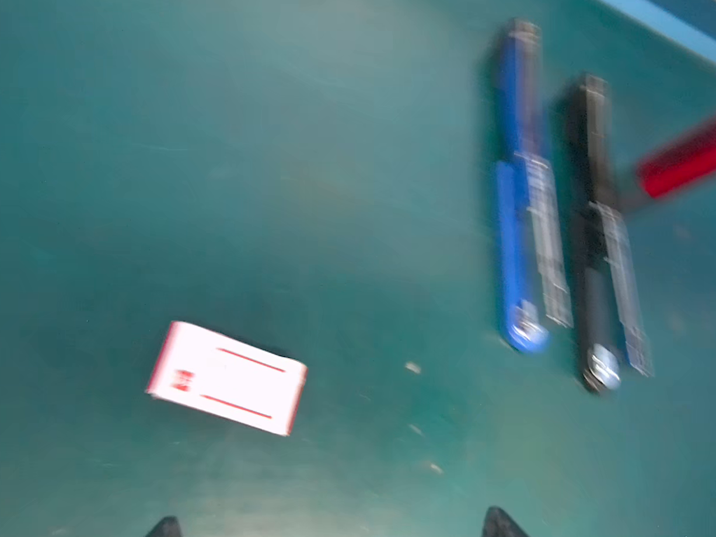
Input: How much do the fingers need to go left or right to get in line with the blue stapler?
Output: 16.2 centimeters right.
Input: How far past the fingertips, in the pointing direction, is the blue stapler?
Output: 23.4 centimeters.
